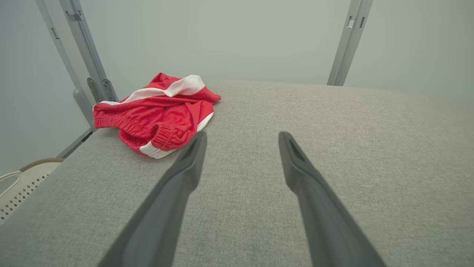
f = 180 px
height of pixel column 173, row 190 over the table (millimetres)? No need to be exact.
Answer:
It's 121mm up.
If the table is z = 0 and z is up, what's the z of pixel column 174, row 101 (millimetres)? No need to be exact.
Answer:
Its height is 19mm.
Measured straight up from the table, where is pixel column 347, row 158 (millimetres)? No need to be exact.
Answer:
It's 0mm up.
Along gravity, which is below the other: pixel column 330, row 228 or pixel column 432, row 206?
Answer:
Pixel column 432, row 206 is lower.
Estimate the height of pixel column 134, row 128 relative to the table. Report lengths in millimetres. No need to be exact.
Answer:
It's 17mm up.
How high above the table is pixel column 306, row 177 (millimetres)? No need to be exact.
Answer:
It's 119mm up.
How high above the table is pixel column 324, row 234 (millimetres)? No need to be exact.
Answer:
Its height is 119mm.
